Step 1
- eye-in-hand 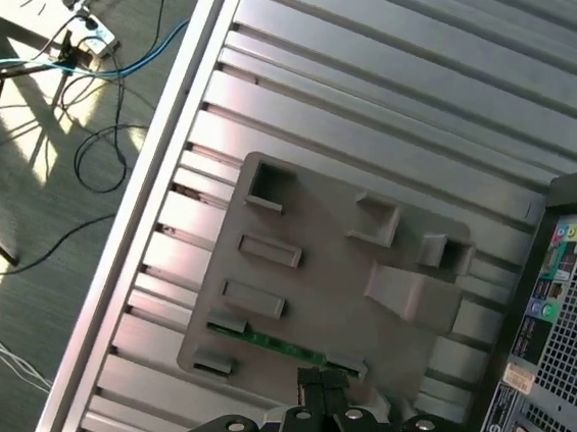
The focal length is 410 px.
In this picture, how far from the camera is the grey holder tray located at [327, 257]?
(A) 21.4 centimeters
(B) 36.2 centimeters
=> B
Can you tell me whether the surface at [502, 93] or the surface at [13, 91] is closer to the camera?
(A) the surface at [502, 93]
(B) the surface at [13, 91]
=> A
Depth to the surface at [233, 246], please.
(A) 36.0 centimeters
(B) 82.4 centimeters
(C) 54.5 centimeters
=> A
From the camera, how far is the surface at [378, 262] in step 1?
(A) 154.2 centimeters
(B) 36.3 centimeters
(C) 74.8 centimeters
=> B
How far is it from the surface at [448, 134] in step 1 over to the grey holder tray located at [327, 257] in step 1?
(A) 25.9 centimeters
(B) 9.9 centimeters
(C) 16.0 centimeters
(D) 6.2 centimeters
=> C
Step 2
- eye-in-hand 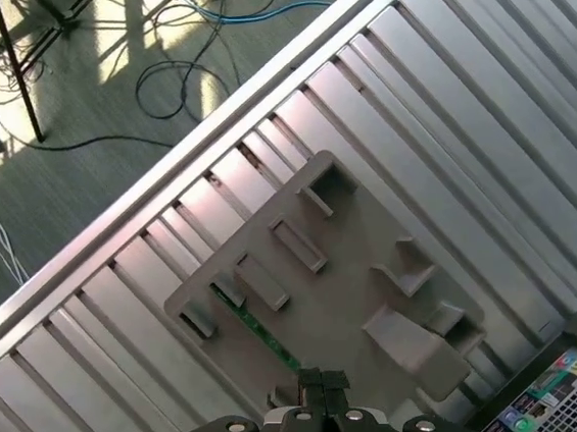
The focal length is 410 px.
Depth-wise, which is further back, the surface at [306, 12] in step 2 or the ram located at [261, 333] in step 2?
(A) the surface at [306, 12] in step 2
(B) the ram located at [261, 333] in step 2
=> A
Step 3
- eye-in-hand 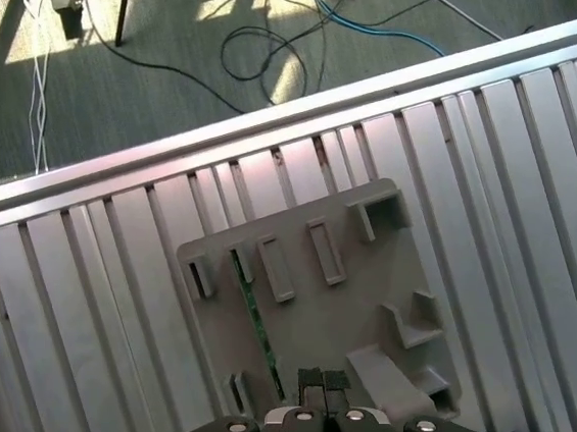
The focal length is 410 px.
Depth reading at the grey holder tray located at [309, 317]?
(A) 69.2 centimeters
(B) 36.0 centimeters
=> B
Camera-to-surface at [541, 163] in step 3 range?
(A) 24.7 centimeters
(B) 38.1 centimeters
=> B
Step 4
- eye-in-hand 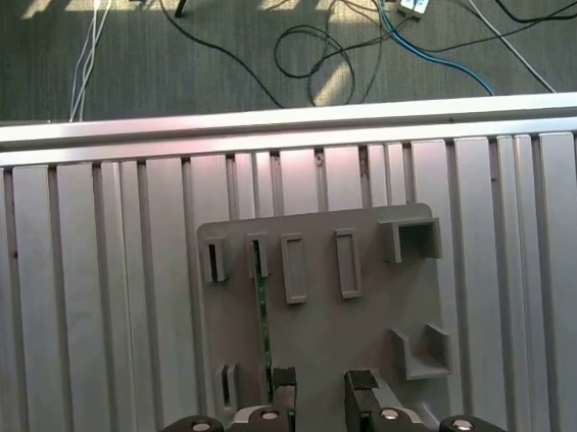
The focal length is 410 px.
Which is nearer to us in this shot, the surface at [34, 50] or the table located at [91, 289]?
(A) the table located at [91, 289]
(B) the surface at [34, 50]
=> A
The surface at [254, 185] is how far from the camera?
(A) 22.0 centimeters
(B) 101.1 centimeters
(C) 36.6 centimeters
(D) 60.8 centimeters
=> C
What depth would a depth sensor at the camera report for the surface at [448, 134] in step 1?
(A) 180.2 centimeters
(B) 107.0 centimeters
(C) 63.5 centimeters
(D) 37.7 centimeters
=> D
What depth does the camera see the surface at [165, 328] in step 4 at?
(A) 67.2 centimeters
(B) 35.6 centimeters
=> B
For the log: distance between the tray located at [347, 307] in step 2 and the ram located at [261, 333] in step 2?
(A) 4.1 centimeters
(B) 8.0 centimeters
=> B
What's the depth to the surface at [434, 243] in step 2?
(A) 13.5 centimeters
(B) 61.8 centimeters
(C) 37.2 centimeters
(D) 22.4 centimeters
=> C
